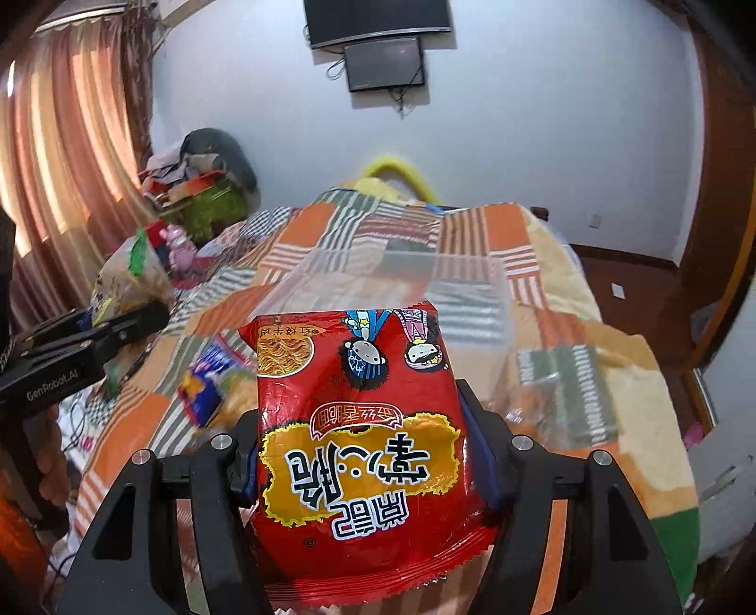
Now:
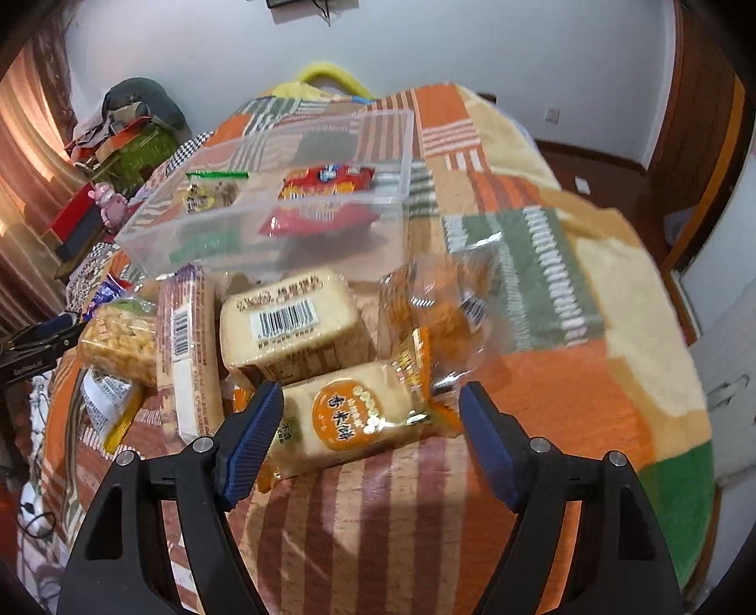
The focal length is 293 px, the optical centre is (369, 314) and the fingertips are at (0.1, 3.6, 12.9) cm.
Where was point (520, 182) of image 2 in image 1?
[572, 320]
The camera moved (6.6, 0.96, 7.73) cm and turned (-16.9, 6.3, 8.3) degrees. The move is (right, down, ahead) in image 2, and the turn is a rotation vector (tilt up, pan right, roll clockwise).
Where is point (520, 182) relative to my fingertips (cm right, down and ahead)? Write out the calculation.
Same point in image 1: (572, 320)
Lens distortion: too large to triangulate
Depth by eye ≈ 23.6 cm
Right of the camera ≈ 14.8 cm
Down from the camera ≈ -12.8 cm
From the fingertips = (right, down, depth) - fingertips = (14.8, -12.8, 23.6) - (0.1, 3.6, 12.9) = (14.7, -16.4, 10.7) cm
If I closed now, would that point be between the fingertips? no
